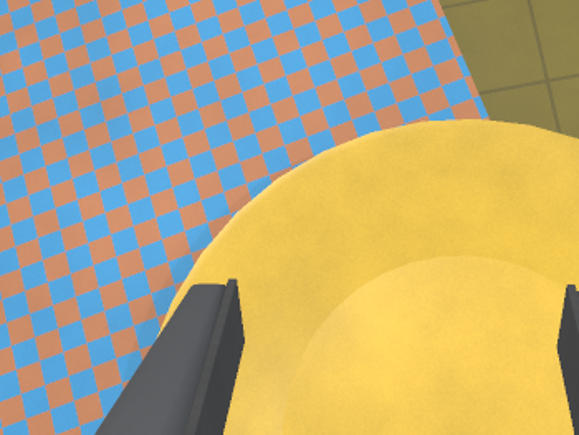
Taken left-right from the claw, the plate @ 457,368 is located 0.8 inches to the right.
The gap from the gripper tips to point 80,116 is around 9.5 inches.
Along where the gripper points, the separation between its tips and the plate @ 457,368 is 4.0 inches.
